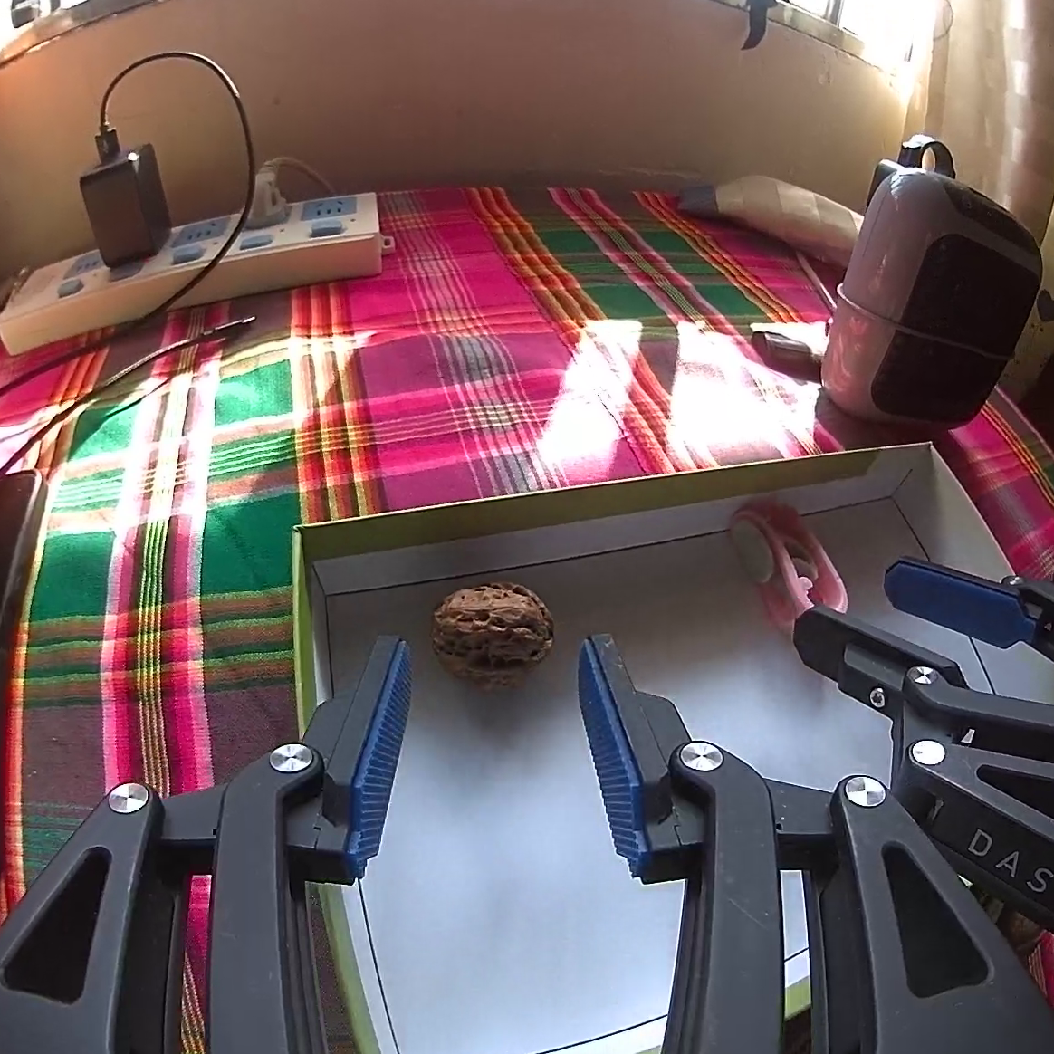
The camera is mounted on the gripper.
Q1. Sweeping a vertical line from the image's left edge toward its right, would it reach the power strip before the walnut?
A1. Yes

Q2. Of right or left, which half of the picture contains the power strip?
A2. Left

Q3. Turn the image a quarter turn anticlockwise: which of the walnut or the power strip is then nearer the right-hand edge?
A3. The walnut

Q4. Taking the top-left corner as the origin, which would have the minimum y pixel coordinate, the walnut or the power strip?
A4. The power strip

